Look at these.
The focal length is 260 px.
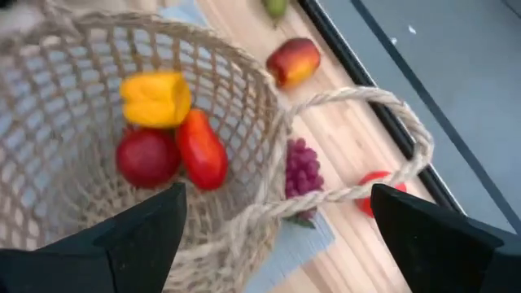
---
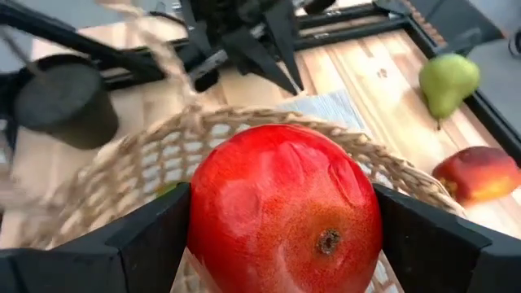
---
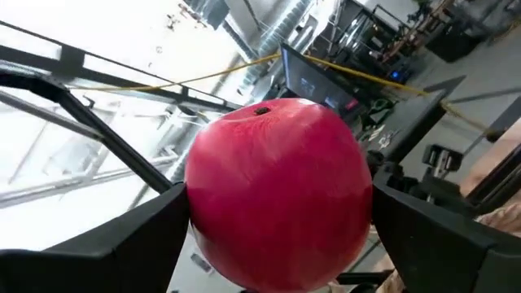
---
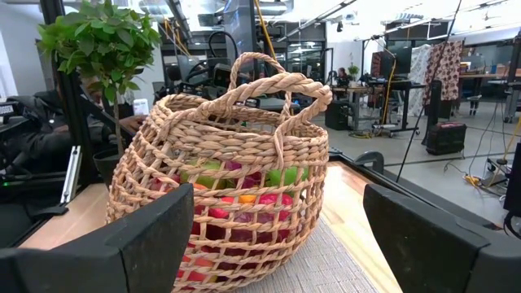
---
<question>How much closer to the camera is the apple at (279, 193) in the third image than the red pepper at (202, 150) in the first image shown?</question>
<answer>25.4 centimetres.</answer>
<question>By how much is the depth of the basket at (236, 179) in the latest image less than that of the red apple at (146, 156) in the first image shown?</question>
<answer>6.2 centimetres.</answer>
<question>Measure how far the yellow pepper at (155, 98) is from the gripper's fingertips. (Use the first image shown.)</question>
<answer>23.9 centimetres.</answer>
